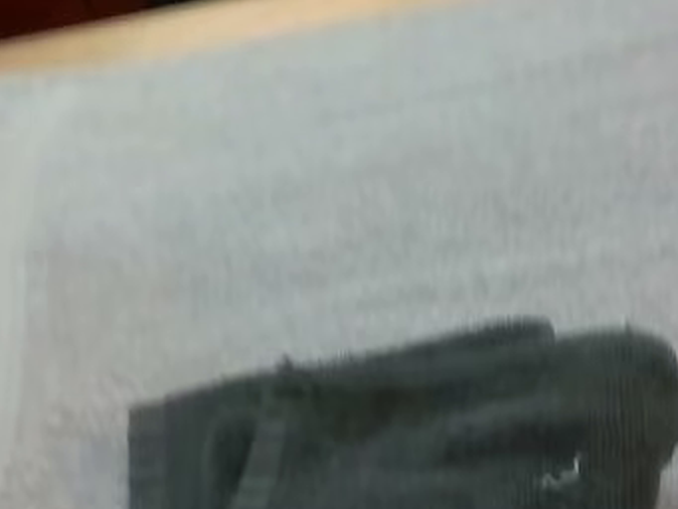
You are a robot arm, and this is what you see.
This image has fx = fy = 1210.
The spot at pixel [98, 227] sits 414 millimeters from the camera.
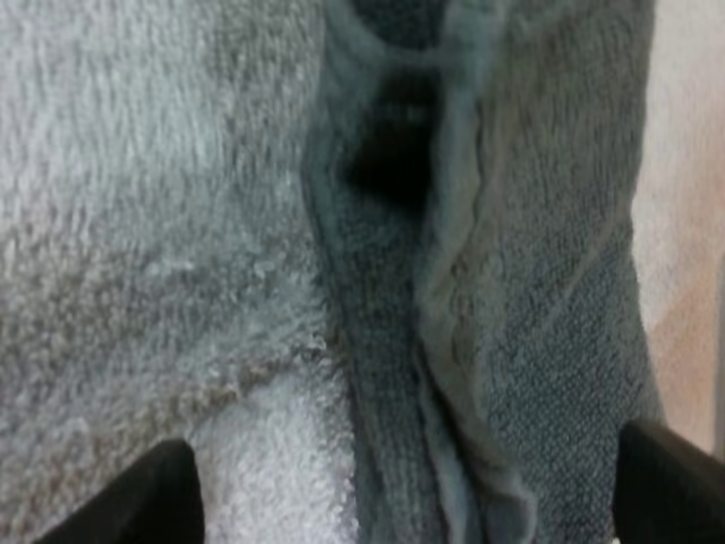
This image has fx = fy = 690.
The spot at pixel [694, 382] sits 338 millimeters from the camera.
